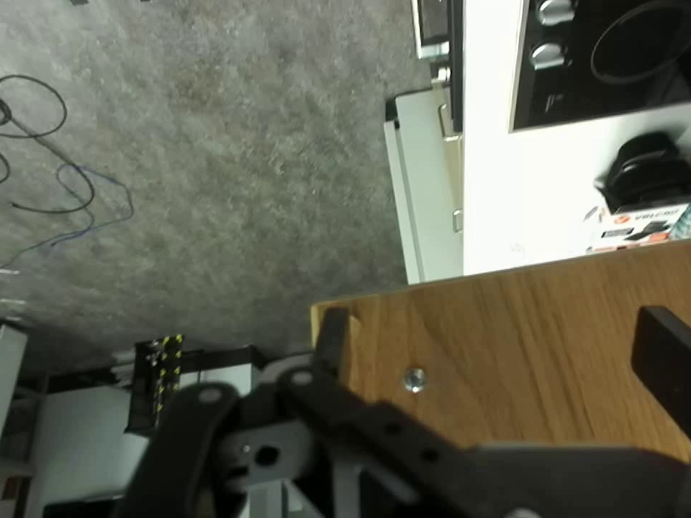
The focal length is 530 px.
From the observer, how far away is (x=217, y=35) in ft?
5.564

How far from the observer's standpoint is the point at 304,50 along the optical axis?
177.3 cm

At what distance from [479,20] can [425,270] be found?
107.9cm

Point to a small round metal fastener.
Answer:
[416,378]

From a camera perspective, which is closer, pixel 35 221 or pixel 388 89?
pixel 388 89

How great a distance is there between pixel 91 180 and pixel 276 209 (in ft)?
2.554

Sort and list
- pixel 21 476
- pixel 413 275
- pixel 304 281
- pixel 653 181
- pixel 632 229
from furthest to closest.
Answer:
1. pixel 21 476
2. pixel 304 281
3. pixel 413 275
4. pixel 632 229
5. pixel 653 181

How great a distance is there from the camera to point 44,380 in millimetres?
4115

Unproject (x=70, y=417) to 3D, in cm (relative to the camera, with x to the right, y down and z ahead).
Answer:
(-200.7, 116.8, 404.5)

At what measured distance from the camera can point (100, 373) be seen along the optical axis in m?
4.182

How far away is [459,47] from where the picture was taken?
893 millimetres

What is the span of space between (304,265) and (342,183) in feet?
2.588

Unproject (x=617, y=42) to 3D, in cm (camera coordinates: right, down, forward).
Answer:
(39.5, -31.5, 74.0)

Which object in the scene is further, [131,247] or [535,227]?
[131,247]

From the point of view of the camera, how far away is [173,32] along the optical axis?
1675 mm

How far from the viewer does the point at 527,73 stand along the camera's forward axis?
2.579 feet

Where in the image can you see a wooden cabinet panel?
(534, 352)

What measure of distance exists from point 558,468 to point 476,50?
29.61 inches

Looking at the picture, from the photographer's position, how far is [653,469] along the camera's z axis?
86mm

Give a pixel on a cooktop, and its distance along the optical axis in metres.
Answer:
(650, 57), 0.768 metres
